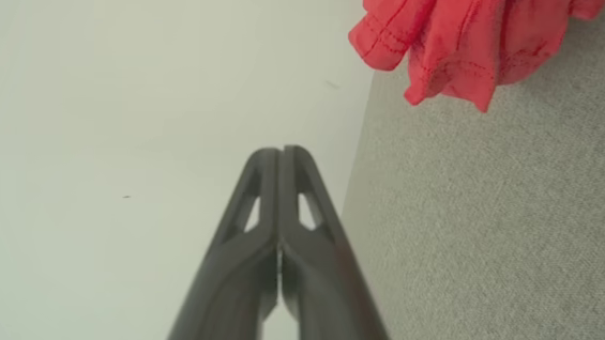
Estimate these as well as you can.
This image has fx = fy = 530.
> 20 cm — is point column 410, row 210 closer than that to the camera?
no
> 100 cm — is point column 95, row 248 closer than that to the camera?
yes
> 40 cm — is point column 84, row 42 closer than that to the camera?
no
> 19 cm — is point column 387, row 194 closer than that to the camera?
no
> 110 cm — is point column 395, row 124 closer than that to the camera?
yes
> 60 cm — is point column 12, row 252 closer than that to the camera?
no
